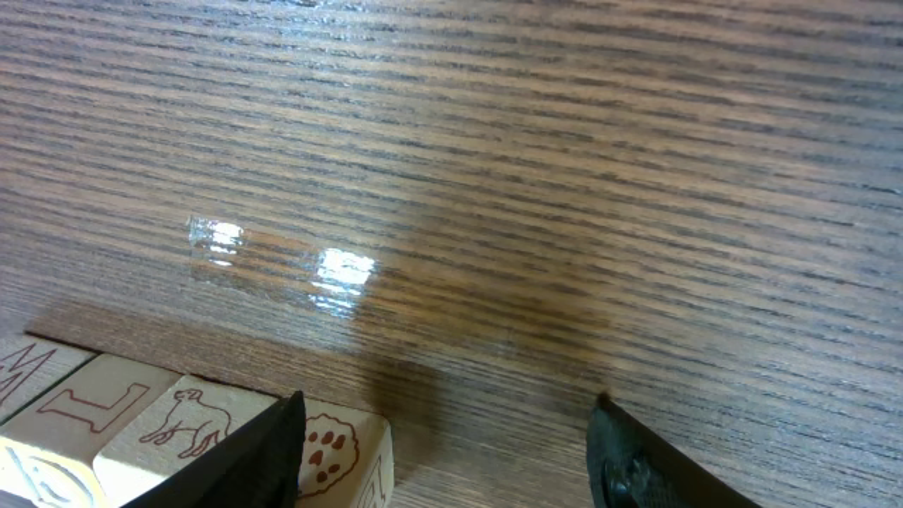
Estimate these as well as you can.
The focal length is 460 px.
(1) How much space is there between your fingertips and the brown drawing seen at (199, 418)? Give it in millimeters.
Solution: 63
